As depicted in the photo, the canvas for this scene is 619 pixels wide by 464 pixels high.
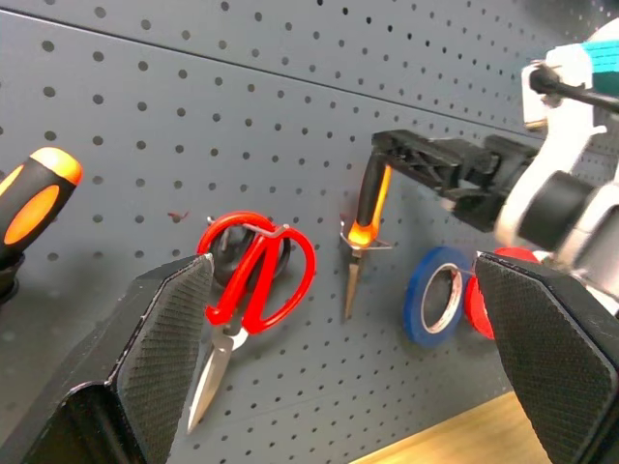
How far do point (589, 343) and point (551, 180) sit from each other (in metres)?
0.182

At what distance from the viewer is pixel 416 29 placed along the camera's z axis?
1.133 ft

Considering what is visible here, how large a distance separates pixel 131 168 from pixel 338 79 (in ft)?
0.574

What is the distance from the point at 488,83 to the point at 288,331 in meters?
0.345

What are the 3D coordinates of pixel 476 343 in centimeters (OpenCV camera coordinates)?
(22.6, 14.8, 50.4)

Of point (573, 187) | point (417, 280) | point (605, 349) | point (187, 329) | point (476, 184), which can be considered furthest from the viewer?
point (417, 280)

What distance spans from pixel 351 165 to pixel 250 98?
10.8 centimetres

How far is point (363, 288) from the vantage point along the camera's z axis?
0.367 metres

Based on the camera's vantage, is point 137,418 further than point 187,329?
No

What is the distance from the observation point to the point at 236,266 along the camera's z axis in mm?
256

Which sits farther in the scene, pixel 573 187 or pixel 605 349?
pixel 573 187

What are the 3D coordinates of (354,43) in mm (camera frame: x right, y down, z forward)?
(39, -157, 311)

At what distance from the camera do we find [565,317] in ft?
0.225

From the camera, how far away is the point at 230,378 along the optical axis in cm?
31.9

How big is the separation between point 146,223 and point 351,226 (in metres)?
0.168

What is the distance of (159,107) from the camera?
243 mm

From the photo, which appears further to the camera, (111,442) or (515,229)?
(515,229)

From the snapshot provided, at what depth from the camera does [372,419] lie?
434 millimetres

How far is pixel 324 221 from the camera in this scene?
0.330m

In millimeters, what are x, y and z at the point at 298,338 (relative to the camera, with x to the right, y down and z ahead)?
(-8, 96, 347)

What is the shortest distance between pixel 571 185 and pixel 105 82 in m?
0.275

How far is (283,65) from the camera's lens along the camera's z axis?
11.08 inches

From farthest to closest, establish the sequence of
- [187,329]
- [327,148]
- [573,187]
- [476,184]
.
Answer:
[327,148] > [476,184] > [573,187] > [187,329]
